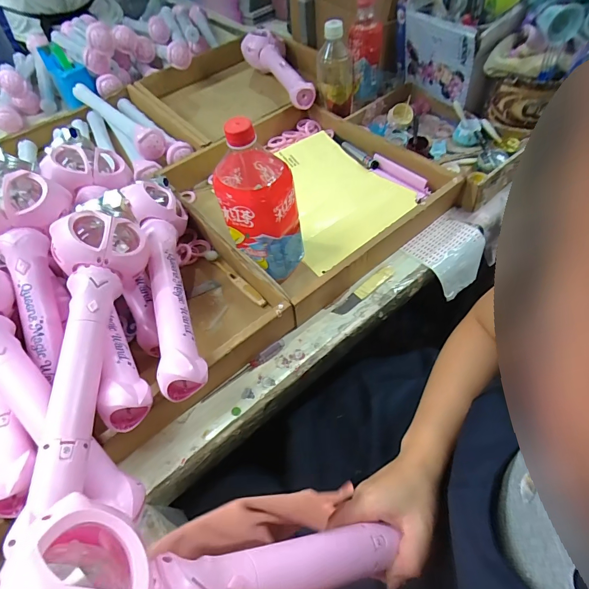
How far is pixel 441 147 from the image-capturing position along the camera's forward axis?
0.680 metres

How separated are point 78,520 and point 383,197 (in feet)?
1.868

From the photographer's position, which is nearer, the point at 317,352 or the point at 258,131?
the point at 317,352

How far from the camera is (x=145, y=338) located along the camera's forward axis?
17.33 inches

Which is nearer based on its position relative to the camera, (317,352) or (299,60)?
(317,352)

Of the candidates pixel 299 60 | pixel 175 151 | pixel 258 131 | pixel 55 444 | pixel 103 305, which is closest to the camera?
pixel 55 444

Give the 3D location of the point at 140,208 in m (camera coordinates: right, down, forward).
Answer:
(-0.217, -0.121, 0.508)

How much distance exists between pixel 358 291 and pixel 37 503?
1.327ft

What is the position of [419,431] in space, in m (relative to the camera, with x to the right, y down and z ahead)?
(0.130, 0.142, 0.376)

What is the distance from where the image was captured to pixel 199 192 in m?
0.663

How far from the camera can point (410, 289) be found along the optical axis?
518mm

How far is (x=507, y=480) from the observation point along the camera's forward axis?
0.253 meters

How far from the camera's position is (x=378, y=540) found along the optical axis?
0.995 ft

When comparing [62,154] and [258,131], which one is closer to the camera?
[62,154]

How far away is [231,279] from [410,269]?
262 millimetres

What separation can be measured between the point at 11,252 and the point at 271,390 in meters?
0.344

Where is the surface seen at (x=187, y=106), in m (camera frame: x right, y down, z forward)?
(-0.249, -0.437, 0.840)

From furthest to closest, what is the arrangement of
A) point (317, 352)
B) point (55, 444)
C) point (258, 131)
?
point (258, 131)
point (317, 352)
point (55, 444)

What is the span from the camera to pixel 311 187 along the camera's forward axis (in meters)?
0.628

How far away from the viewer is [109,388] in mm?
345

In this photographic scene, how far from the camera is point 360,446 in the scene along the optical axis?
510mm

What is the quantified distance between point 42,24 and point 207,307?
1.123 m

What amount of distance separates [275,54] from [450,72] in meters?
0.379
